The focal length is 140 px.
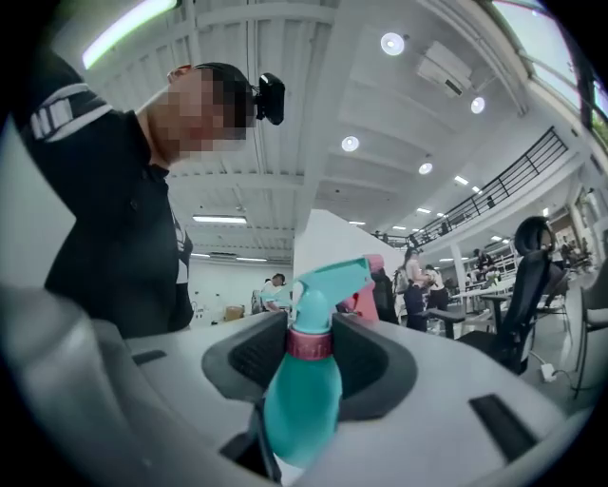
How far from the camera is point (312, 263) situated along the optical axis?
3131 mm

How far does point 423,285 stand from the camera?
1415 mm

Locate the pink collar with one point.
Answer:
(309,342)

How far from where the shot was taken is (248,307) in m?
4.71
